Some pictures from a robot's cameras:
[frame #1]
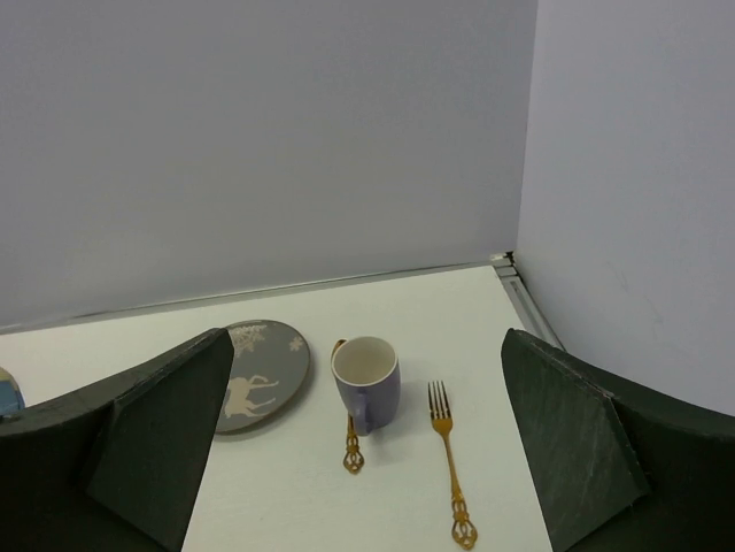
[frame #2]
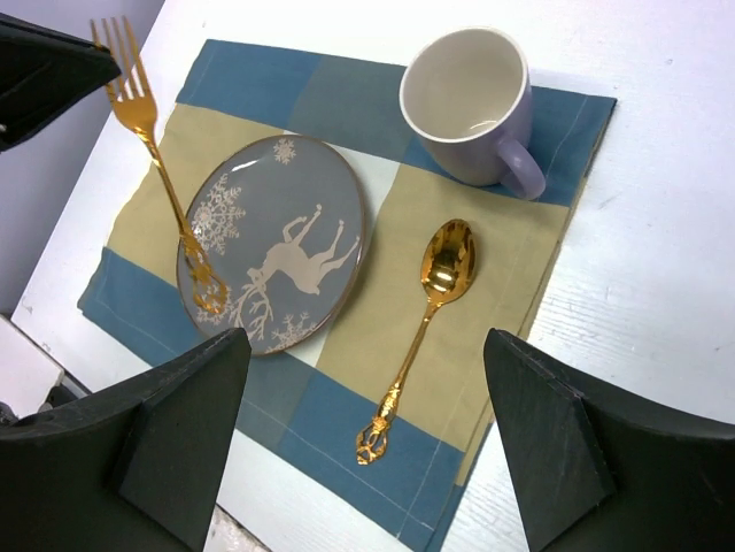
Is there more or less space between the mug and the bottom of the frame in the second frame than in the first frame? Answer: more
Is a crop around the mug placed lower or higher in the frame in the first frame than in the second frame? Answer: lower
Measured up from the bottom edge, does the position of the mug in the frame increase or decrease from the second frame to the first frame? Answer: decrease
